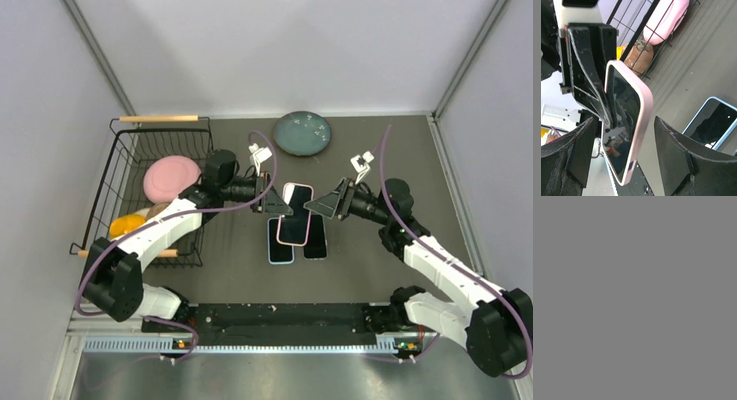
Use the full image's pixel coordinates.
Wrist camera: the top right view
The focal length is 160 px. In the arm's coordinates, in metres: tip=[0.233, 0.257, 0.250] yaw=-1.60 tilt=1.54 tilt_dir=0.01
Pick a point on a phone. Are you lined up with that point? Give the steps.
Phone: pixel (625, 110)
Where the gripper would land if it went straight down: (628, 122)
Offset right in the image ≈ 0.001 m
Offset up in the image ≈ 0.011 m
Image right, in the arm's axes = (cos(yaw), sin(yaw)) = (cos(-1.60), sin(-1.60)) = (-0.029, -1.000)
Image up, in the arm's axes = (-sin(yaw), cos(yaw)) = (1.000, -0.029)
Move = offset right × image right + offset up × image up = 0.001 × (-0.029, -1.000) + 0.011 × (1.000, -0.029) = (0.011, -0.001) m
Goal = tip + move = (0.233, 0.257) + (0.011, -0.001) = (0.244, 0.256) m
Distance to move = √(0.011² + (-0.001)²) = 0.011 m
Lined up (within 0.02 m)? 0.011 < 0.02, so yes
